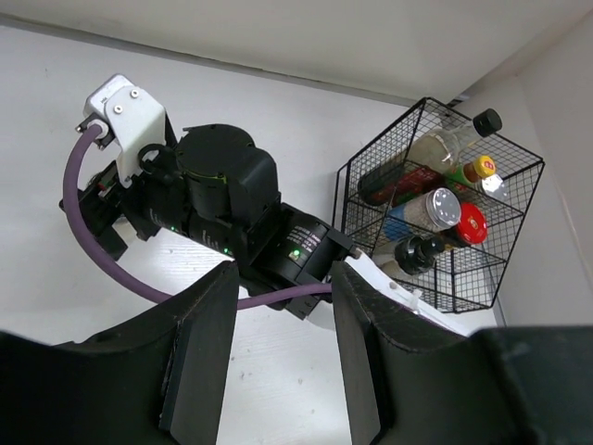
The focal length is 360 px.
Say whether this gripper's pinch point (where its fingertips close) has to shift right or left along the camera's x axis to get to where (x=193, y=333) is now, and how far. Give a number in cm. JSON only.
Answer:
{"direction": "left", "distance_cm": 1.9}

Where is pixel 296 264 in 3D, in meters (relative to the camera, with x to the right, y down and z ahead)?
(-0.002, 0.029, 0.282)

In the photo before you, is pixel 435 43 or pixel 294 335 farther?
pixel 435 43

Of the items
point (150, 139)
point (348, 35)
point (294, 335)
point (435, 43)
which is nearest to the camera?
point (150, 139)

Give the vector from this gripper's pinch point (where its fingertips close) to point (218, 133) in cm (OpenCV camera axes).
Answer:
(-5.4, -8.7, 12.0)

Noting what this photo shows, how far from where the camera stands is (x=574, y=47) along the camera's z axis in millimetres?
724

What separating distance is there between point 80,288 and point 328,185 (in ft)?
1.395

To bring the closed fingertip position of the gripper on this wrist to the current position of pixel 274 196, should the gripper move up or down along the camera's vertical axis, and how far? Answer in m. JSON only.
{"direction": "up", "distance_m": 0.041}

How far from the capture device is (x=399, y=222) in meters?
0.540

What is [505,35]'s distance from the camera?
713 millimetres

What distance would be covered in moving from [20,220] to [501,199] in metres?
0.688

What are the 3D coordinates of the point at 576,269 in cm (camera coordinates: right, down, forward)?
(55.4, 8.3, 71.6)

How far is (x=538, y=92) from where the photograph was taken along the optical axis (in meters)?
0.793

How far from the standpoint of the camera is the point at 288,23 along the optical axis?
1.974ft

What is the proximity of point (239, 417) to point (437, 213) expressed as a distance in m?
0.389

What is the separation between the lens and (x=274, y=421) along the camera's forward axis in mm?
502

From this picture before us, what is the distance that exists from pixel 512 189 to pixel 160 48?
2.530 feet

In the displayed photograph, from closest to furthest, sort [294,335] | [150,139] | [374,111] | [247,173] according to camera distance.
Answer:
[247,173] → [150,139] → [294,335] → [374,111]

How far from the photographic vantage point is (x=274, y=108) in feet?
2.208

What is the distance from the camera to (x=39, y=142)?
1.573 ft

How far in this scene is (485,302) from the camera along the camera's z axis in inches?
30.18

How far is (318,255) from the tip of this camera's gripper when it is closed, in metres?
0.145

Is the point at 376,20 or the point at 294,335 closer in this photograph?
the point at 294,335

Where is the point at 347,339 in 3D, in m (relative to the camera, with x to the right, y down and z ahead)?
(0.014, 0.031, 0.102)

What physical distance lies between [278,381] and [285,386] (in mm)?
13

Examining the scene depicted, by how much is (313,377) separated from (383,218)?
0.856 feet

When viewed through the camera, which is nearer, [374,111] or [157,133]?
[157,133]
